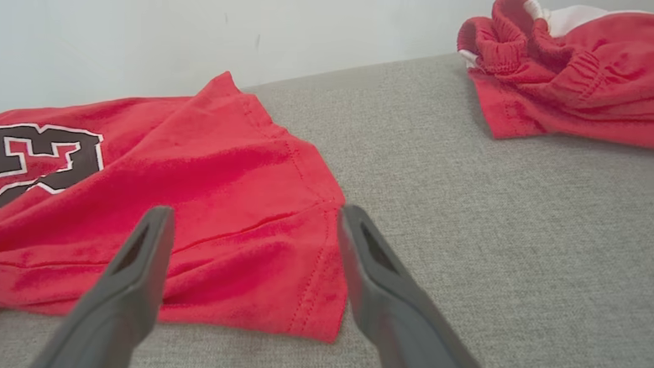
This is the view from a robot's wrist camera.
How far back from the lens is the surface at (622,259), in m? A rough figure will do. Digits only.
Answer:
0.18
So how far is the surface at (246,115) from the surface at (287,68), in m? A rough figure will do. Digits only.
Answer:
0.27
Please report the distance between the lens and the surface at (440,281). In m, please. A rough figure will do. Digits only.
Answer:
0.18
whats closer to the camera the surface at (246,115) or the surface at (287,68)
Answer:
surface at (246,115)
The surface at (622,259) is how far from the surface at (19,197), in m? A rough figure will do. Digits only.
Answer:
0.30
